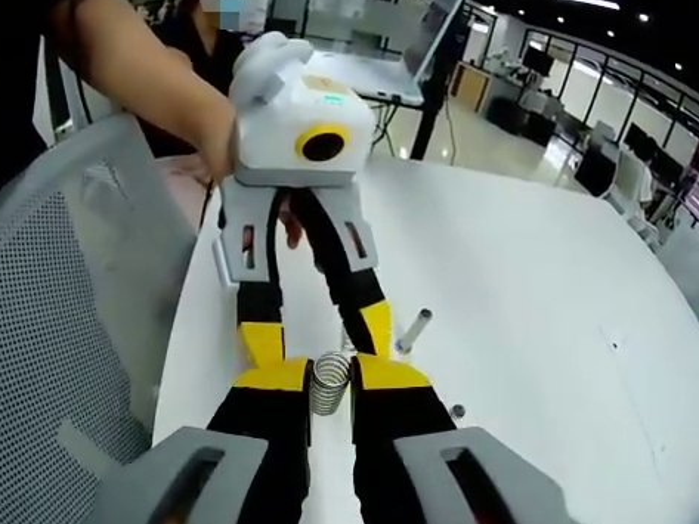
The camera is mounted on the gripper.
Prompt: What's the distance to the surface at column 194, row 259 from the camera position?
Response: Approximately 31.9 centimetres.

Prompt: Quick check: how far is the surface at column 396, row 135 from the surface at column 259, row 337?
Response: Approximately 273.9 centimetres.

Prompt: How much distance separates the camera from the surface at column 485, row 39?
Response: Approximately 438.2 centimetres.

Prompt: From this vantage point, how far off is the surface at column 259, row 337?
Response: Approximately 15.5 centimetres.

